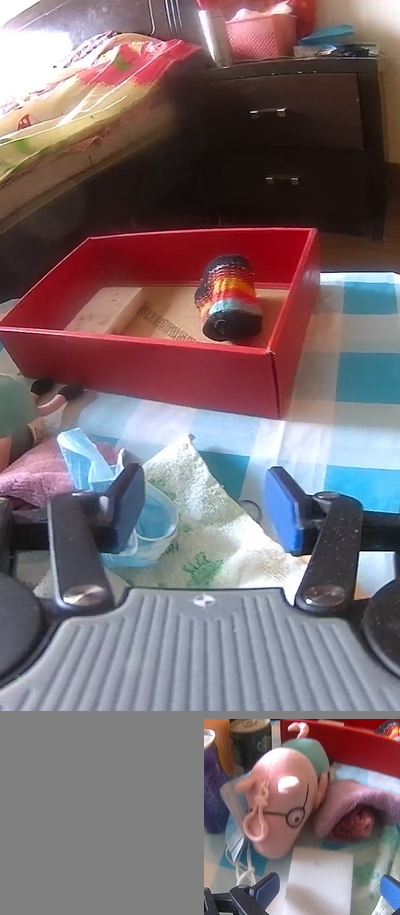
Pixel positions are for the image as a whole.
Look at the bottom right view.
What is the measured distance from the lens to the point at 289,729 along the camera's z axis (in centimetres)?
22.4

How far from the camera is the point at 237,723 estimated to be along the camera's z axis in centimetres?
21.0

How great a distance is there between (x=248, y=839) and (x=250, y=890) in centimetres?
8.7

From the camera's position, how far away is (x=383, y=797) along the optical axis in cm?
17.0

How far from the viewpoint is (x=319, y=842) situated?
207 mm

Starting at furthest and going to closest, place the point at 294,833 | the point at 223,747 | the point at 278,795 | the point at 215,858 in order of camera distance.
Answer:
1. the point at 223,747
2. the point at 215,858
3. the point at 294,833
4. the point at 278,795

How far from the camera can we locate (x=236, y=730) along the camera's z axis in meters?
0.20

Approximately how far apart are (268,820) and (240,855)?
0.208 feet

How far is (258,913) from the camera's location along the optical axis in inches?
2.84

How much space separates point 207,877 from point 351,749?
0.27 meters

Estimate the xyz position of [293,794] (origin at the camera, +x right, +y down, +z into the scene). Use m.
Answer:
(-0.008, -0.018, 0.152)

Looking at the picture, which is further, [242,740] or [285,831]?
[242,740]

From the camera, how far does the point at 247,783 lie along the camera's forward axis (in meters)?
0.15

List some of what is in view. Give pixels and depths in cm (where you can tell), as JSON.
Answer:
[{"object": "dark can", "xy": [251, 739], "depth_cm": 20.1}, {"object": "white sponge block", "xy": [319, 885]}]

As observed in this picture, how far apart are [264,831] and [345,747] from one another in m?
0.20

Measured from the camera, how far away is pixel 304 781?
6.22 inches

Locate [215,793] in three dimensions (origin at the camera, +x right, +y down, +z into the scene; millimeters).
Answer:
(-87, -25, 170)

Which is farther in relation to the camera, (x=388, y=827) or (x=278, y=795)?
(x=388, y=827)
